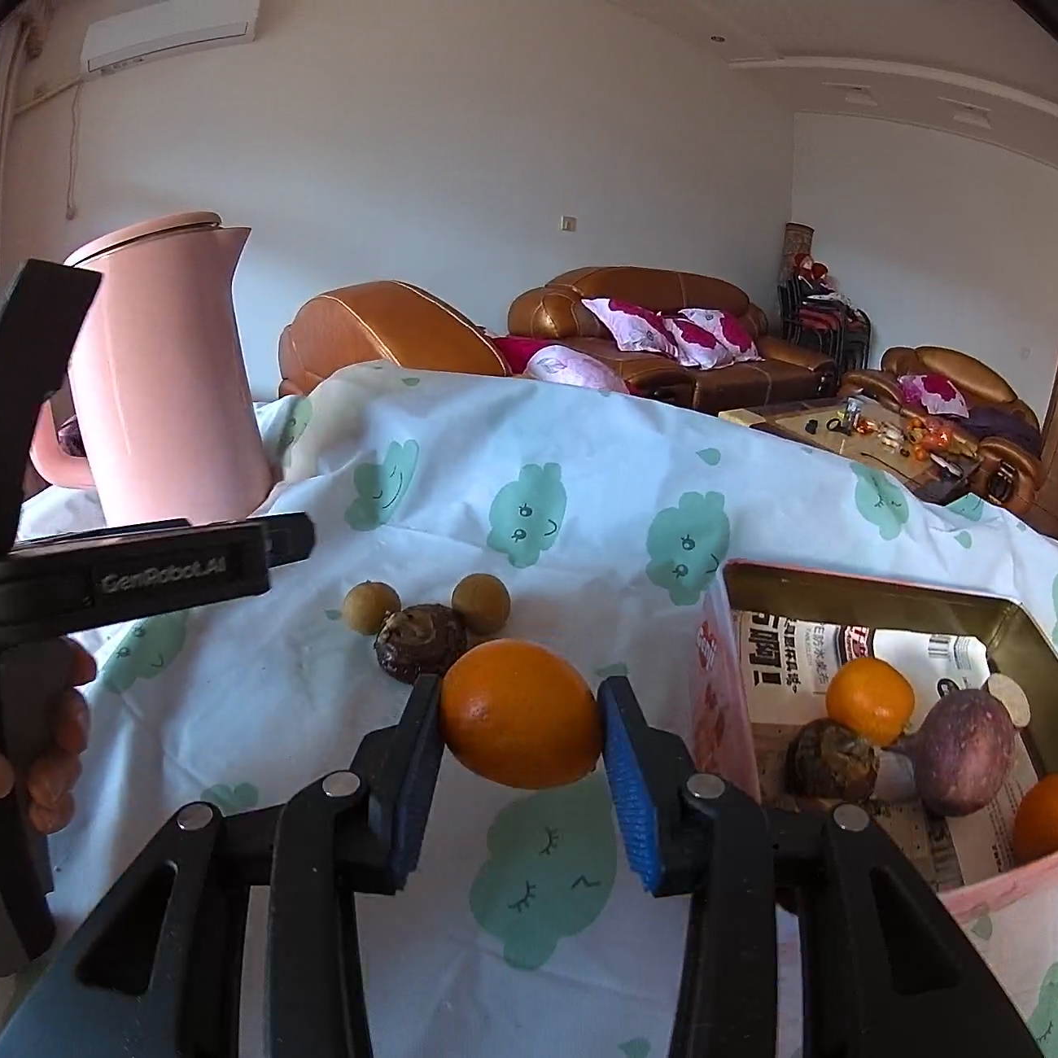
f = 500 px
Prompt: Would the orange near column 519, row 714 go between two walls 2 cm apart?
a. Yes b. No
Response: b

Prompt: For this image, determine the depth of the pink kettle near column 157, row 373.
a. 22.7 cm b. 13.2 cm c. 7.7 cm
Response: a

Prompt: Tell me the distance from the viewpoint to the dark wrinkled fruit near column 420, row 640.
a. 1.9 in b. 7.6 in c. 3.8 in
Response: b

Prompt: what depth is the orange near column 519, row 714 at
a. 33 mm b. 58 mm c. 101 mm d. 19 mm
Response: c

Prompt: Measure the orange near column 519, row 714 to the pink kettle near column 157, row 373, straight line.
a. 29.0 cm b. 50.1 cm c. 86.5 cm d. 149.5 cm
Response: a

